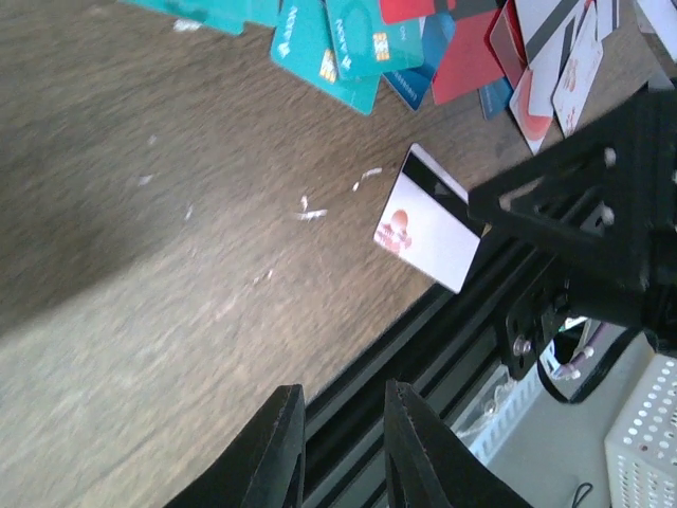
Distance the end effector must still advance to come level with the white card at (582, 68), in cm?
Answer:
about 26.8 cm
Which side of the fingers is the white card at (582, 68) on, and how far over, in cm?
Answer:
17.9 cm right
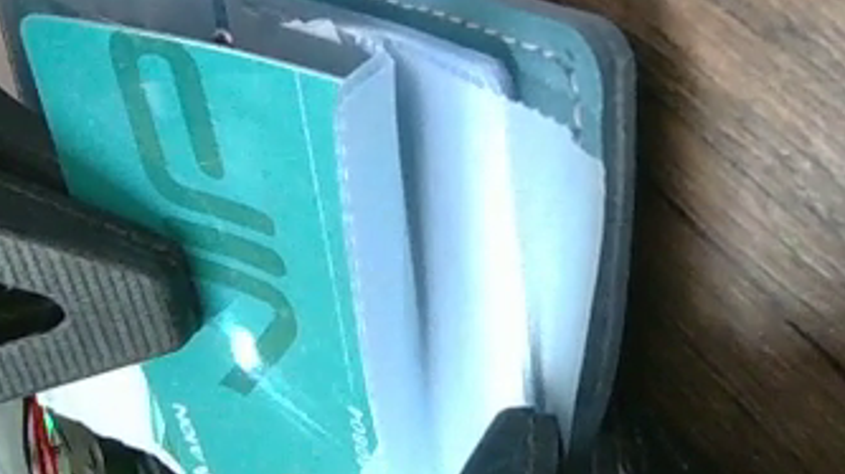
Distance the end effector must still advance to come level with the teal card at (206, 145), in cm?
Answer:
about 2.8 cm
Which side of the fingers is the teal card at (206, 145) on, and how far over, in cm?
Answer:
4.2 cm left
